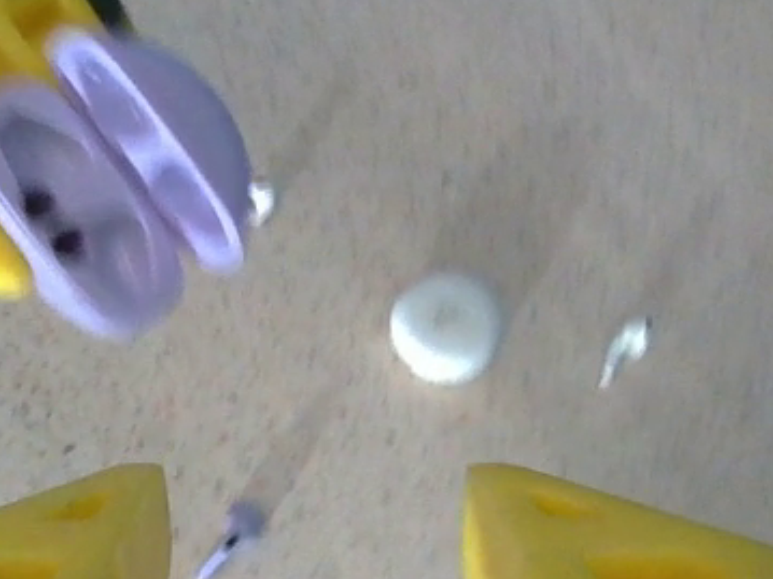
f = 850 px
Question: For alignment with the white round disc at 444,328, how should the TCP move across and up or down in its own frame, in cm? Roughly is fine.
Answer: 6 centimeters to the right, 14 centimeters down

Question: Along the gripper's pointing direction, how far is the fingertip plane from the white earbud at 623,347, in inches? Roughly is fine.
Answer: ~10 inches

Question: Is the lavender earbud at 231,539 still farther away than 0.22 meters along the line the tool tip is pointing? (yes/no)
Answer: no

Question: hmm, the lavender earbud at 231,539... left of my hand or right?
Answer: left

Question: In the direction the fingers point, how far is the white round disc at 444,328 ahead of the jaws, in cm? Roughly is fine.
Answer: ~23 centimeters

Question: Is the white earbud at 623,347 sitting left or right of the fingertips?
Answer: right

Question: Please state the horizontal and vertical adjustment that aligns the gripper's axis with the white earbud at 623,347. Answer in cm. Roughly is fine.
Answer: 14 centimeters to the right, 16 centimeters down

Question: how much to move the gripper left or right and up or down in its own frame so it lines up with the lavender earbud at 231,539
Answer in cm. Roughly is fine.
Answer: 3 centimeters to the left, 20 centimeters down

